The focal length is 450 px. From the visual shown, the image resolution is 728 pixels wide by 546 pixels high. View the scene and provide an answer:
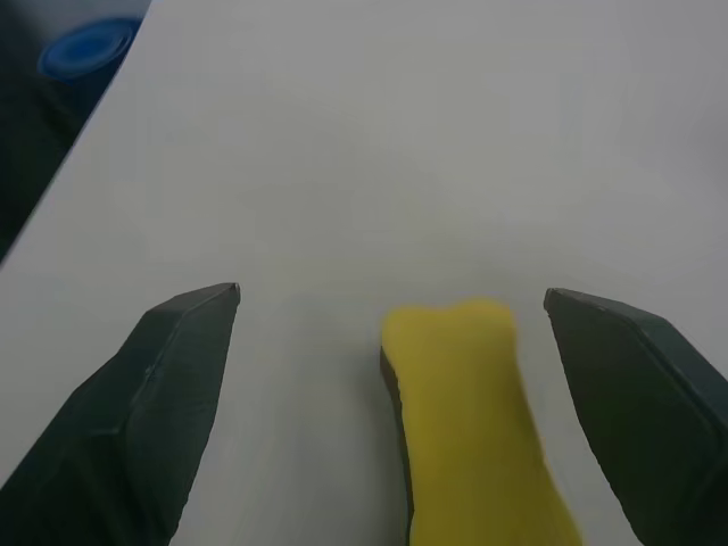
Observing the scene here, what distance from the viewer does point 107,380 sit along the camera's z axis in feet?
0.20

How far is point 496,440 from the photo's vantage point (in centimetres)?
9.6

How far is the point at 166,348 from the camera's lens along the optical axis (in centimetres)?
6.6

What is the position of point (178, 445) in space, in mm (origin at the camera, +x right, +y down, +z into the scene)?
(-28, 26, 68)

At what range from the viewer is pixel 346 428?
0.12 meters

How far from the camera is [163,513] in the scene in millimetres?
65

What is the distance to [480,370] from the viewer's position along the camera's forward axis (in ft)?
0.36

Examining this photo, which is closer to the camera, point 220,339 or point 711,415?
point 711,415

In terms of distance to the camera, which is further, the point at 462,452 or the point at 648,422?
the point at 462,452

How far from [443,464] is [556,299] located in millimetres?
44

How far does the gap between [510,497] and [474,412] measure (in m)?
0.02

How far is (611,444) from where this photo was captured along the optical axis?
0.07 meters

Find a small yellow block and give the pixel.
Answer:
[468,422]

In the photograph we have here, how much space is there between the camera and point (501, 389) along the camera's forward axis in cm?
10.4

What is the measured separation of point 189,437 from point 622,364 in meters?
0.07

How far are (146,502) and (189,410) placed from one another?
0.01m

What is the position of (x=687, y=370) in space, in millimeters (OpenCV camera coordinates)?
(46, 14, 63)

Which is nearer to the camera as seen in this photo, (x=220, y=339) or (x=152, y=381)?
(x=152, y=381)
